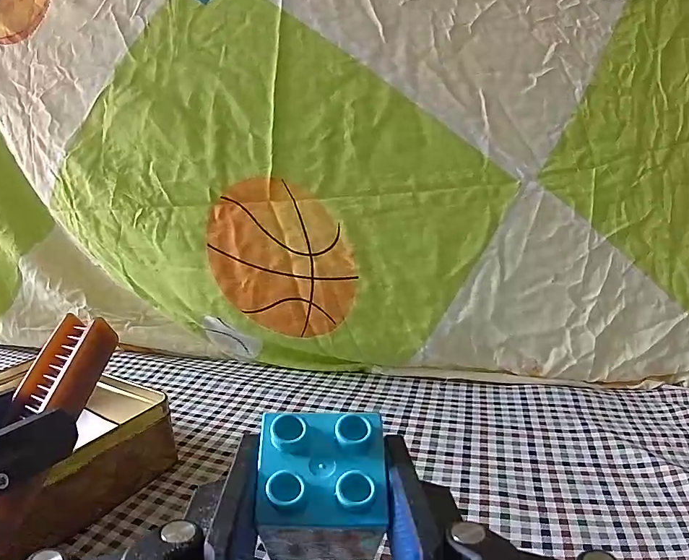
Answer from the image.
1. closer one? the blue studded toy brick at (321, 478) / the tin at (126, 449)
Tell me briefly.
Should be the blue studded toy brick.
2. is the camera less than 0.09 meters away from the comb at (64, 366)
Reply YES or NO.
NO
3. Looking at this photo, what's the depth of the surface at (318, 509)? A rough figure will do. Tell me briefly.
The camera is 0.09 meters from the surface at (318, 509).
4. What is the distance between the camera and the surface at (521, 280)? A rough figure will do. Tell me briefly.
The depth is 0.41 meters.
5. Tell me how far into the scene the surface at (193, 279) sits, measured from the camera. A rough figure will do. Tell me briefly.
It's roughly 0.45 meters from the lens.
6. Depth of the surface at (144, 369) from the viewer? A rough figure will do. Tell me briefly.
Approximately 0.47 meters.
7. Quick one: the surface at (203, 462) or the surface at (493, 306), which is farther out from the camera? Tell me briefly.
The surface at (493, 306) is farther.
